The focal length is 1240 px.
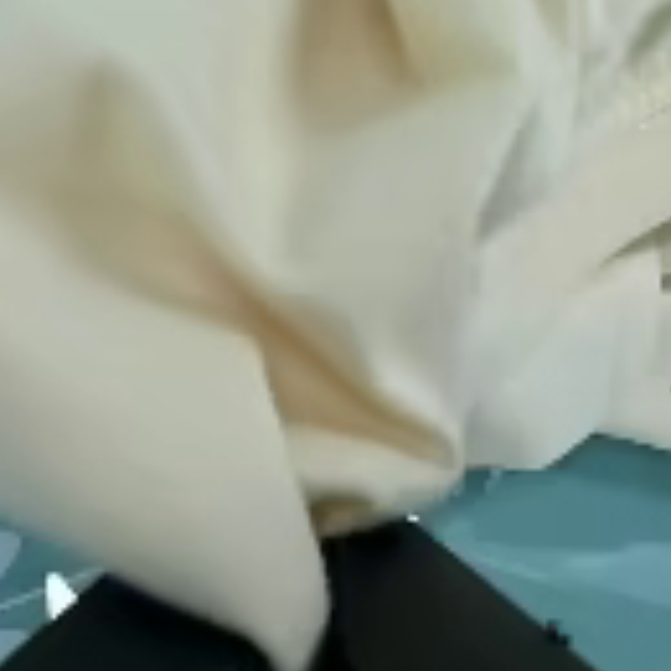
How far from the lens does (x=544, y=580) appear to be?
12.86 inches

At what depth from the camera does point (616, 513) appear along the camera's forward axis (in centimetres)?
34.0

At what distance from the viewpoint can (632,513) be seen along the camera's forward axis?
34.5 centimetres

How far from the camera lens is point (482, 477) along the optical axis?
11.89 inches

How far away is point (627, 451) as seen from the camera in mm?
336
